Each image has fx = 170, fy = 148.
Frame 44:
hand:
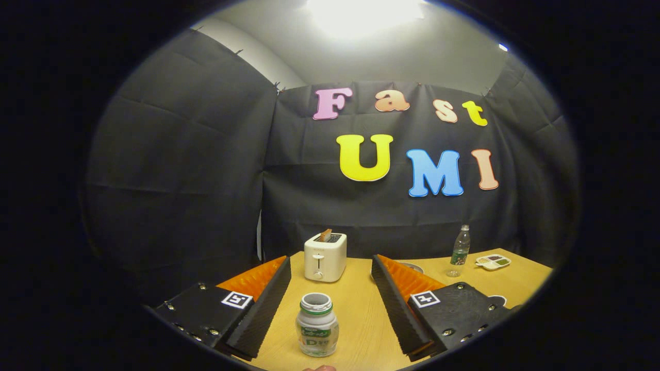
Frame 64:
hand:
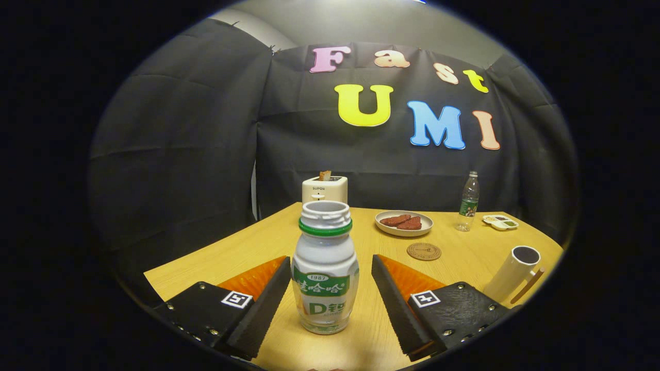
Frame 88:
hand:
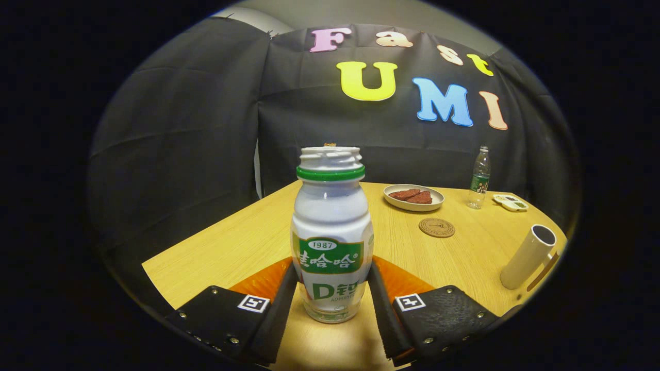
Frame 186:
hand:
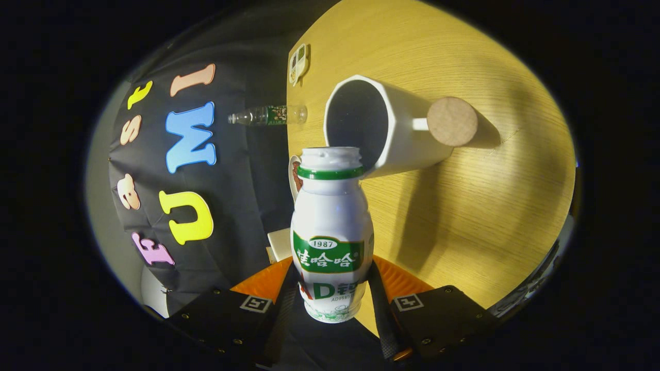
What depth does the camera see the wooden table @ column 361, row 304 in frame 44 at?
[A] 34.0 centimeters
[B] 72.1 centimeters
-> [A] 34.0 centimeters
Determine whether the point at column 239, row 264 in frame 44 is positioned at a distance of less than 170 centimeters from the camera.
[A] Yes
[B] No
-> [A] Yes
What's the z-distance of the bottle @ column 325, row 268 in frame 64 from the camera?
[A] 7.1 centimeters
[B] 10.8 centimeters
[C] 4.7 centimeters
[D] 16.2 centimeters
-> [B] 10.8 centimeters
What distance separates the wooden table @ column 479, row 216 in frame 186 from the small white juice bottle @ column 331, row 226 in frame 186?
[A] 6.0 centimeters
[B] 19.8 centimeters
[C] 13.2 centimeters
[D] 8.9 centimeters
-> [C] 13.2 centimeters
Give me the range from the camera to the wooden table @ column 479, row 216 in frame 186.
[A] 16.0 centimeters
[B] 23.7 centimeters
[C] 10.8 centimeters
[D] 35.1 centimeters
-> [C] 10.8 centimeters
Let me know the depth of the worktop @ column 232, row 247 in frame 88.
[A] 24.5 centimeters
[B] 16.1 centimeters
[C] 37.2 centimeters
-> [A] 24.5 centimeters
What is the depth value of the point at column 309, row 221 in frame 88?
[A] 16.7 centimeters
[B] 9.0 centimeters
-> [B] 9.0 centimeters
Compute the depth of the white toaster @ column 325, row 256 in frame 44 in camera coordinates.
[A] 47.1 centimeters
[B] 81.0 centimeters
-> [A] 47.1 centimeters
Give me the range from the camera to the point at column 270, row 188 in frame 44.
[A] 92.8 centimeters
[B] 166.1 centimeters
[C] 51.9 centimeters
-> [A] 92.8 centimeters
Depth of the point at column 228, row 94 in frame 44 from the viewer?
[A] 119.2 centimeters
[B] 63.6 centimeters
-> [B] 63.6 centimeters
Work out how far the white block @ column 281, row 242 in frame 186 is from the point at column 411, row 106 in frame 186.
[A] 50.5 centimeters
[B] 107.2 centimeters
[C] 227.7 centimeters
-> [A] 50.5 centimeters
